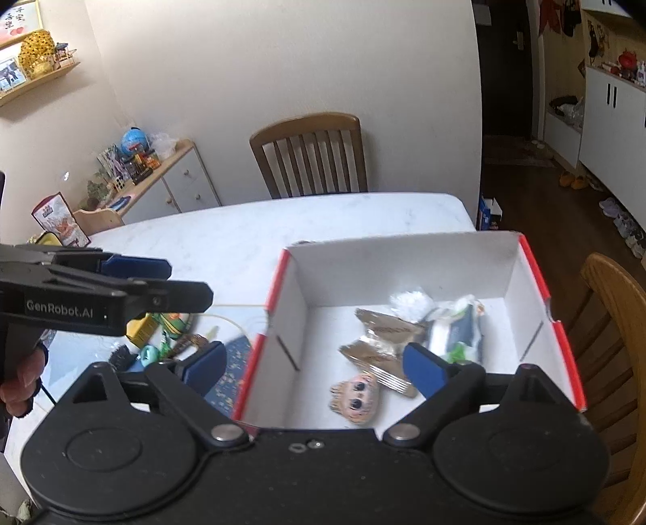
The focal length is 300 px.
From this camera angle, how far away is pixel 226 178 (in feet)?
4.616

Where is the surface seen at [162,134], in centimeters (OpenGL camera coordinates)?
(-74.4, 68.0, -119.3)

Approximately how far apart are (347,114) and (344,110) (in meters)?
0.094

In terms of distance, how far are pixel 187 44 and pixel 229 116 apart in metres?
0.412

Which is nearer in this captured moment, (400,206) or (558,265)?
(400,206)

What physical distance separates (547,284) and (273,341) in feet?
4.822

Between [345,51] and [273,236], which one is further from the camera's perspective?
[345,51]

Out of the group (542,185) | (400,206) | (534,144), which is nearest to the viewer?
(400,206)

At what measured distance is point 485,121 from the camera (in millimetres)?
2219

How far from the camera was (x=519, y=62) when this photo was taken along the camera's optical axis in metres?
1.734

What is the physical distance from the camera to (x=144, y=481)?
0.037 meters

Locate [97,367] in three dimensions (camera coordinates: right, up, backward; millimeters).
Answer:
(-70, -29, -74)

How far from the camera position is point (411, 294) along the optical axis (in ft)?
1.190

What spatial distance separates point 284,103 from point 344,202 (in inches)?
30.99

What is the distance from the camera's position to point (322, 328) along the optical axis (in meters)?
0.393

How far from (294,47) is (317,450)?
1278 millimetres

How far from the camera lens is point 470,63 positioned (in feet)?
2.768

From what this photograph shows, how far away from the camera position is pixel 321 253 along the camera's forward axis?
1.150ft

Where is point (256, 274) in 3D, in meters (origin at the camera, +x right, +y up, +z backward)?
(-0.103, 0.002, -0.503)

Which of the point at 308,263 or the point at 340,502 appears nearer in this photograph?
the point at 340,502

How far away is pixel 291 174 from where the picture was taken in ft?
4.215

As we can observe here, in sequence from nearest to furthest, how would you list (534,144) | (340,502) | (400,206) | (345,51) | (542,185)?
(340,502) < (400,206) < (345,51) < (542,185) < (534,144)

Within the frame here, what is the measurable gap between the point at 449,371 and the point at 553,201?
89.35 inches
